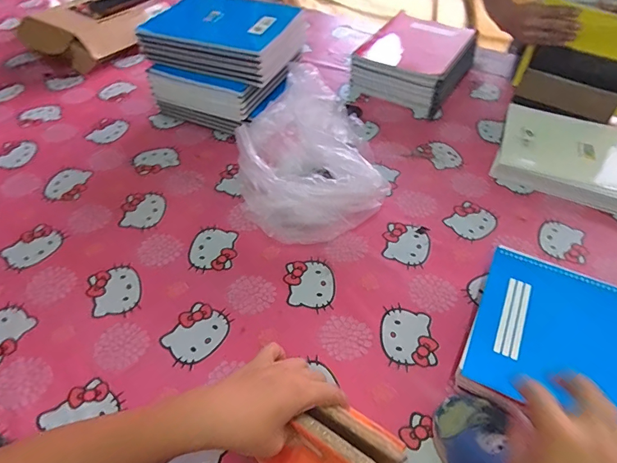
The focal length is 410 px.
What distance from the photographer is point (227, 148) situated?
2.628 ft

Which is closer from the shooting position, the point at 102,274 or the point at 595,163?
the point at 102,274

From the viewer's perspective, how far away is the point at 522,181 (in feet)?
2.336

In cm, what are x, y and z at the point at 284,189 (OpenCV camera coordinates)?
(-3.4, -6.4, 61.3)

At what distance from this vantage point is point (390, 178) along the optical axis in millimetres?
730

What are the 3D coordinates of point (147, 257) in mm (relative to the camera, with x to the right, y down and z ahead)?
(-245, 40, 636)

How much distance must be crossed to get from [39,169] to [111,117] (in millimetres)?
188

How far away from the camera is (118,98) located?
950 millimetres

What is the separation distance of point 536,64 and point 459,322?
25.43 inches

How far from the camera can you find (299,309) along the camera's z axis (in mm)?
569

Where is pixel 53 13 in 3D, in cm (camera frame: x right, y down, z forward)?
(-67.0, -57.4, 110.8)

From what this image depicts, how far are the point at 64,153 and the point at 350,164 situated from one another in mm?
571

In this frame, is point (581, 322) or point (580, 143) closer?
point (581, 322)

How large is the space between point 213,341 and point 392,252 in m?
0.293

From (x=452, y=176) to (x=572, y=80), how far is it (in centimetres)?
38.5

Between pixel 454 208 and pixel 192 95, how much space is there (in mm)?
545

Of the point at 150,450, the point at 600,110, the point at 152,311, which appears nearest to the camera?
the point at 150,450

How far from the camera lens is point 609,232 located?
642 millimetres

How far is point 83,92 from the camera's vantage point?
3.166 feet

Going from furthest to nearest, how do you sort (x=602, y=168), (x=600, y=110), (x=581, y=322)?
1. (x=600, y=110)
2. (x=602, y=168)
3. (x=581, y=322)

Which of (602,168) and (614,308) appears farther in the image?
(602,168)

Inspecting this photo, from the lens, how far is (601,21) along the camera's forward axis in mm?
732

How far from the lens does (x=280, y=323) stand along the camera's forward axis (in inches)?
21.75
